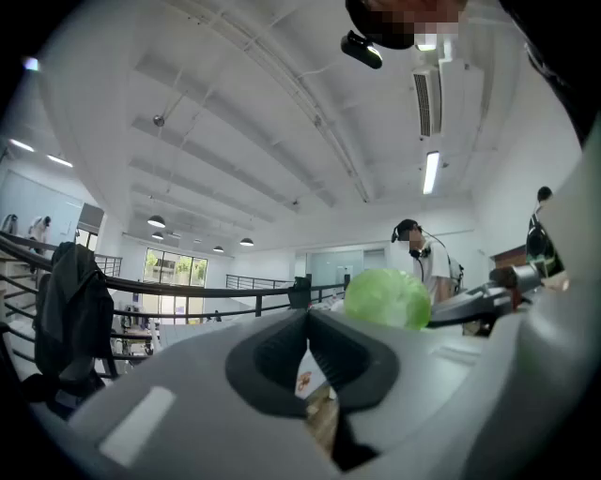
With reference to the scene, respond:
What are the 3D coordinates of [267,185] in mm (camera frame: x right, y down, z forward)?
(-1050, -1644, 3954)

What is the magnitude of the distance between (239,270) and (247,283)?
0.957 metres

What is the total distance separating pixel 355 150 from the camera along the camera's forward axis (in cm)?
258.5

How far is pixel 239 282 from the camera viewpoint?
6169 millimetres

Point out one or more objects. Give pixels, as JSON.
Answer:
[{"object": "cabbage", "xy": [387, 299]}]

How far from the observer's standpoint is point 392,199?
3.813m

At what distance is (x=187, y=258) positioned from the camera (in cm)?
556.2

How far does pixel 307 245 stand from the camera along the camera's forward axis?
4.930 m

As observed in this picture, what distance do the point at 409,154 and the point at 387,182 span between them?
3.470ft

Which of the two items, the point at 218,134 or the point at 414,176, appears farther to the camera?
the point at 414,176

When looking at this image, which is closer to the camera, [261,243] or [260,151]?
[260,151]

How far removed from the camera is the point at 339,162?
2.657 m

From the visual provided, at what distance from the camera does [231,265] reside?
6886mm

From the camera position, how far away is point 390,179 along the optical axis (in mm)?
3299

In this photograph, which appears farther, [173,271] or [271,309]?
[173,271]

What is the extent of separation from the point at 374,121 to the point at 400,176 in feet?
6.042

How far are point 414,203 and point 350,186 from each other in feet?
6.587

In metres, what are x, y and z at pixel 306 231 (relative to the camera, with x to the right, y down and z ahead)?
(0.139, -0.345, 5.084)
